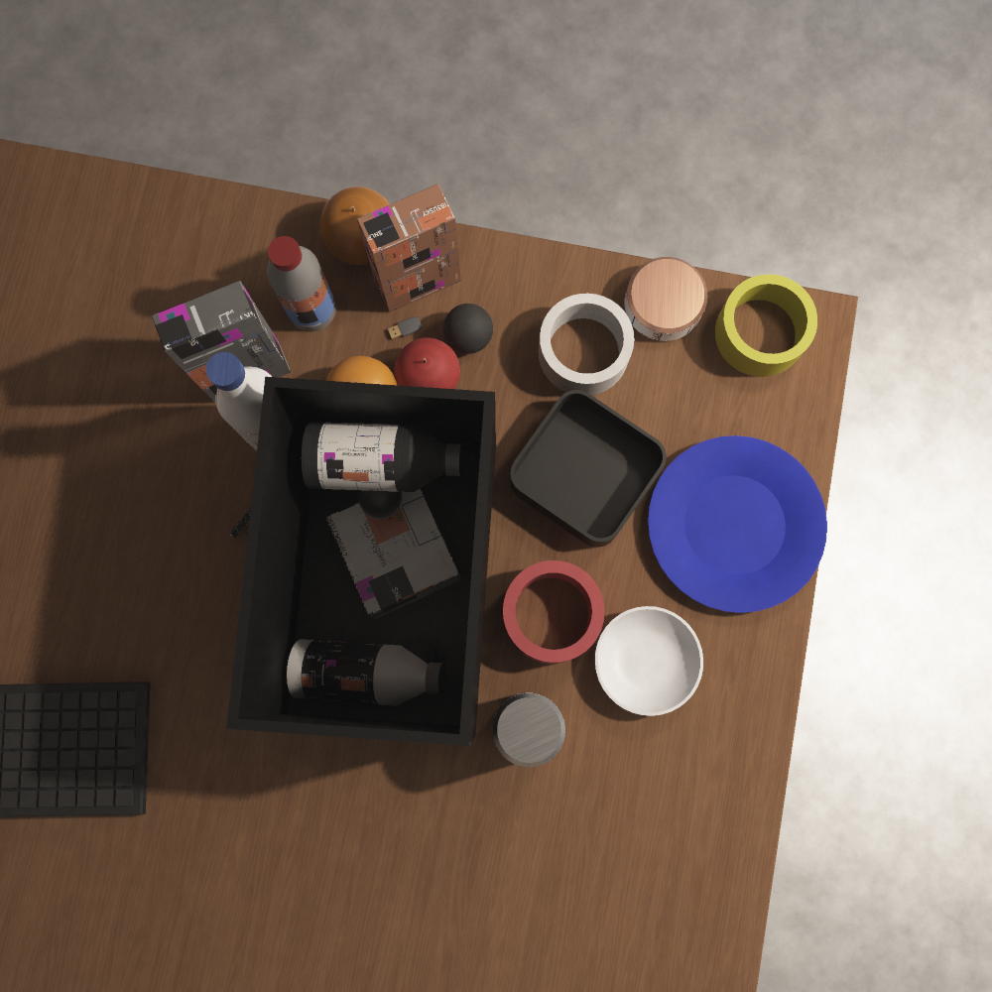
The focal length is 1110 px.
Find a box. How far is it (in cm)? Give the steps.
Pixel: (217, 332)
Endpoints: (175, 362), (267, 325)
Apparent span = sqrt((267 - 175)**2 + (362 - 325)**2) = 99 px
Actual span ~ 9.2 cm
Depth = focal length * actual span / apparent span = 1110 * 9.2 / 99 = 103.2 cm
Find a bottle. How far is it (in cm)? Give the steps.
Pixel: (375, 456)
Endpoints: (301, 454), (462, 460)
Apparent span = sqrt((462 - 301)**2 + (460 - 454)**2) = 161 px
Actual span ~ 14.8 cm
Depth = focal length * actual span / apparent span = 1110 * 14.8 / 161 = 102.0 cm
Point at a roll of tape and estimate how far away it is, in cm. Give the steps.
Pixel: (575, 579)
Endpoints: (554, 560), (554, 663)
Apparent span = 663 - 560 = 103 px
Actual span ~ 10.1 cm
Depth = focal length * actual span / apparent span = 1110 * 10.1 / 103 = 108.8 cm
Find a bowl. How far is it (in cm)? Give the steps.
Pixel: (649, 661)
Endpoints: (610, 622), (688, 700)
Apparent span = sqrt((688 - 610)**2 + (700 - 622)**2) = 110 px
Actual span ~ 10.9 cm
Depth = focal length * actual span / apparent span = 1110 * 10.9 / 110 = 110.0 cm
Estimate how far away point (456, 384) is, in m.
1.158
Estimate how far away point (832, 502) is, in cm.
189.5
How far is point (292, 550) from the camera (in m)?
1.090
